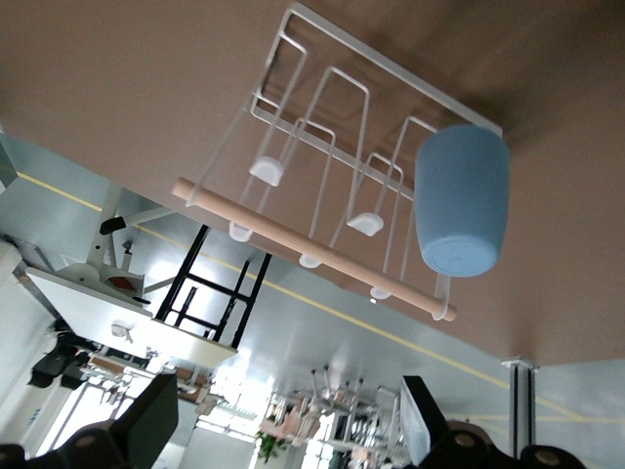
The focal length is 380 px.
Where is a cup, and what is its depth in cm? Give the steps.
Position in the image: (463, 200)
Edge pixels: (457, 277), (464, 125)
Span in pixels = sqrt((464 - 457)^2 + (277 - 125)^2) = 152 px
True span: about 11.6 cm
Distance = focal length * true span / span in pixels = 380 * 11.6 / 152 = 29.0 cm
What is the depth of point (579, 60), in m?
0.285
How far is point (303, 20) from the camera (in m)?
0.317
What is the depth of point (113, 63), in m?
0.415
